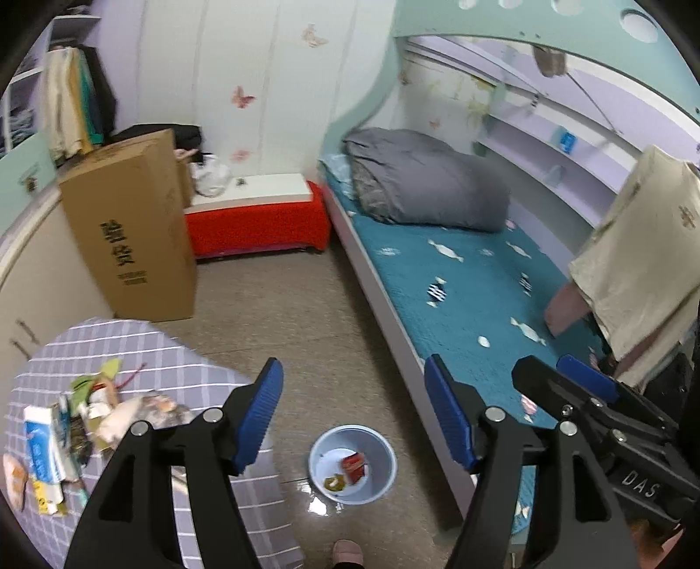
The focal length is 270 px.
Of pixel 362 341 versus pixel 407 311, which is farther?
pixel 362 341

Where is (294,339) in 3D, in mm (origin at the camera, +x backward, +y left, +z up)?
(-1199, 266, -213)

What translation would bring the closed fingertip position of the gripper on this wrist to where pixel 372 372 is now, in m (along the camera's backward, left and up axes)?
(-1.015, -0.086, -0.313)

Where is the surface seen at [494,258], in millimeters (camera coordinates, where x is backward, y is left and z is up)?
(-1184, -696, 166)

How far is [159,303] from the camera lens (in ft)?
3.356

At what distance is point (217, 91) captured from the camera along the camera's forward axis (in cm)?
99.0

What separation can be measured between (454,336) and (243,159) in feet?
4.741

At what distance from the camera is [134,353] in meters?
0.310

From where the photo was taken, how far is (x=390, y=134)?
1.349m

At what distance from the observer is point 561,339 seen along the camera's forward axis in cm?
87.7

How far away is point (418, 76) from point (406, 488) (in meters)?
2.116

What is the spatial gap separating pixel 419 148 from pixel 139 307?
66.19 inches

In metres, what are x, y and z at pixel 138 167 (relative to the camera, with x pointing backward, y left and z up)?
(-0.591, 0.695, 0.404)

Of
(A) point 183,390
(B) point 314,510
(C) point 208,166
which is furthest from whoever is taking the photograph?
(C) point 208,166

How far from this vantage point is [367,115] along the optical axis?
4.437 feet

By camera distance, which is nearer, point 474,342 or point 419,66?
point 474,342

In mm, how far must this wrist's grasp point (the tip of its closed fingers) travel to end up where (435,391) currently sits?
47

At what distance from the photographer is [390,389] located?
1.100 m

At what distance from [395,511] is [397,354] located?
0.609 meters

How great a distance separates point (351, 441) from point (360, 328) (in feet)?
1.957

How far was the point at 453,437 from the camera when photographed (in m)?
0.074

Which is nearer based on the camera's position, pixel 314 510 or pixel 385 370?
pixel 314 510

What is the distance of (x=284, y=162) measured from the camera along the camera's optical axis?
1.463 m

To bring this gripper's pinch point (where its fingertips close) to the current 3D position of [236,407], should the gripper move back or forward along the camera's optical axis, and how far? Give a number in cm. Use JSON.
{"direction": "back", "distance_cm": 5.1}

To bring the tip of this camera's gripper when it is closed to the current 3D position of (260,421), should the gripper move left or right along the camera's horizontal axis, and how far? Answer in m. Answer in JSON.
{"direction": "left", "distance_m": 0.032}

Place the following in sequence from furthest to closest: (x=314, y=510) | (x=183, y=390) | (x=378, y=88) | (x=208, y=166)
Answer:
1. (x=378, y=88)
2. (x=208, y=166)
3. (x=314, y=510)
4. (x=183, y=390)

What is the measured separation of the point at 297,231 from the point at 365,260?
0.553m
